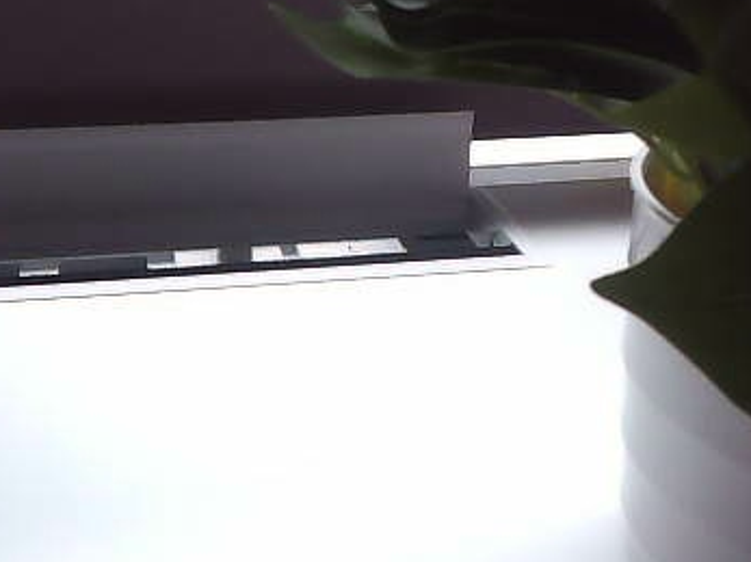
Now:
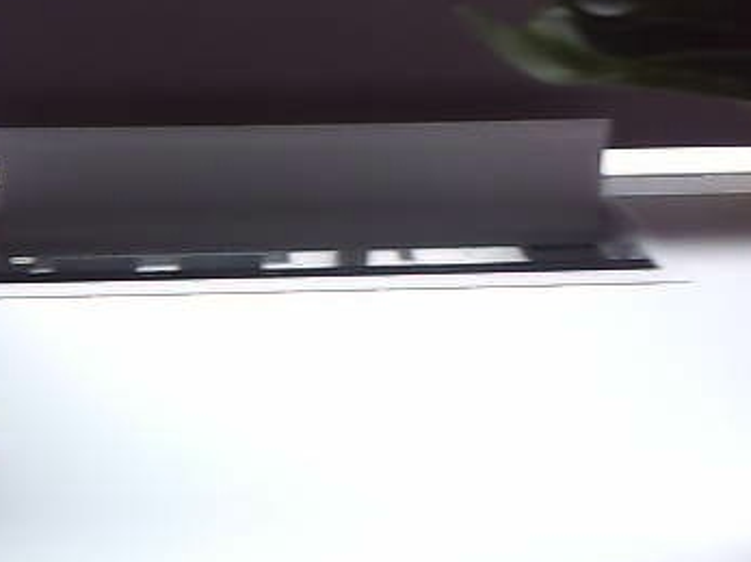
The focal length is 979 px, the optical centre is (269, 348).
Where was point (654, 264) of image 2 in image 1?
[518, 250]
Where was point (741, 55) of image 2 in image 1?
[534, 46]
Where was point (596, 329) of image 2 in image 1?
[461, 316]
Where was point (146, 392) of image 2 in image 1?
[15, 398]
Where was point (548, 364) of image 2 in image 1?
[416, 351]
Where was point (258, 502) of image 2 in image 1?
[129, 502]
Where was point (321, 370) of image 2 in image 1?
[194, 368]
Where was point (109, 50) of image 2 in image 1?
out of view
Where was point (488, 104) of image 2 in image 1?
[354, 100]
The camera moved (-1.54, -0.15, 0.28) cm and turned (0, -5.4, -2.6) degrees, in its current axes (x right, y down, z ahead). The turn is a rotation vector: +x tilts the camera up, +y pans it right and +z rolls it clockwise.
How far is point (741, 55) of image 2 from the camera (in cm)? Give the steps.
In image 1: (534, 46)
Lens distortion: small
Corrected for the turn = (534, 46) rotated by (0, 5.4, 2.6) degrees = (650, 51)
Disparity in x = 650 - 741 = -91 px
Pixels from centre = 650 - 269 = 381 px
Depth = (focal length * move right - pixels from centre * move ahead) / disparity = (979 * (-1.54) - 381 * 0.28) / (-91) = (-1507.66 - 106.68) / (-91) = -1614.34 / (-91) = 17.7 cm
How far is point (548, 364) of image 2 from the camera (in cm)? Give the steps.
In image 1: (416, 351)
Lens distortion: small
Corrected for the turn = (416, 351) rotated by (0, 5.4, 2.6) degrees = (512, 360)
Disparity in x = 512 - 548 = -36 px
Pixels from centre = 512 - 269 = 243 px
Depth = (focal length * move right - pixels from centre * move ahead) / disparity = (979 * (-1.54) - 243 * 0.28) / (-36) = (-1507.66 - 68.04) / (-36) = -1575.7 / (-36) = 43.8 cm
